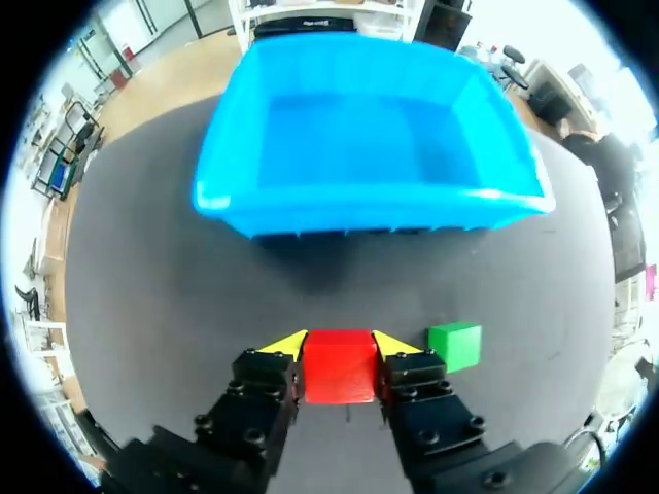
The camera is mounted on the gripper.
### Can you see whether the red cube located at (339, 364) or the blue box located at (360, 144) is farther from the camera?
It would be the blue box.

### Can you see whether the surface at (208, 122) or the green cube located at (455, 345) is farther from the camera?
It would be the surface at (208, 122).

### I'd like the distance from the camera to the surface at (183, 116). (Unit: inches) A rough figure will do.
Maybe 7 in.

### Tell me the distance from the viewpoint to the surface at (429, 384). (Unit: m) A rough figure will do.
0.06 m.

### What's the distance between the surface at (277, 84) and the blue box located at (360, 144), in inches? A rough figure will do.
Best guess: 4 in.

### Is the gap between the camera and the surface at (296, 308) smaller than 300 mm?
yep

